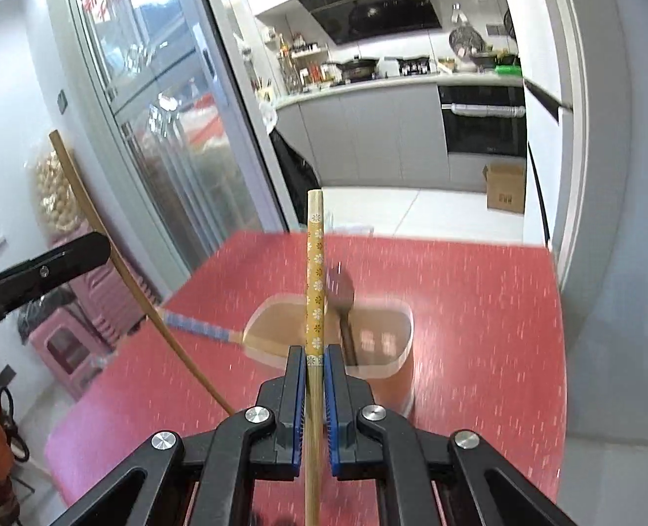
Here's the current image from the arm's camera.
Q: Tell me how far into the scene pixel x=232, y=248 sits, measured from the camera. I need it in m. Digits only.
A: 0.75
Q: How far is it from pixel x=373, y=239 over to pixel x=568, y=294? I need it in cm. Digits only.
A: 40
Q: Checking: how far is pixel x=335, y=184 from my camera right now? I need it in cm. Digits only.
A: 242
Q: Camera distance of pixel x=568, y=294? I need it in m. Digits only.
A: 0.38
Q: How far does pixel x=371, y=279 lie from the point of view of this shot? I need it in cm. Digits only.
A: 52
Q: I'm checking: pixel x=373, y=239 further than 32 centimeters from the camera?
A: Yes.
